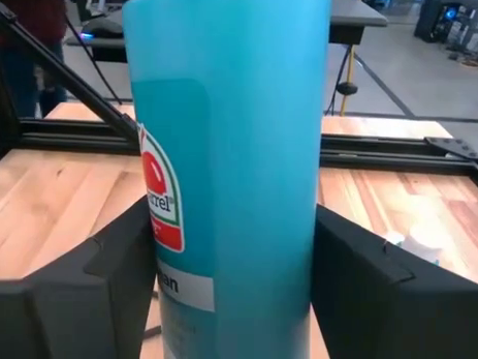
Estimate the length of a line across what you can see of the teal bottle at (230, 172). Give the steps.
Real size: about 4.1 cm
Endpoints: (144, 172), (317, 172)
Size in pixels = 317 - 144 = 173 px
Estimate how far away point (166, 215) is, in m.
0.079
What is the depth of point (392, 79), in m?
3.166
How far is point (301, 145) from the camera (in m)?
0.073
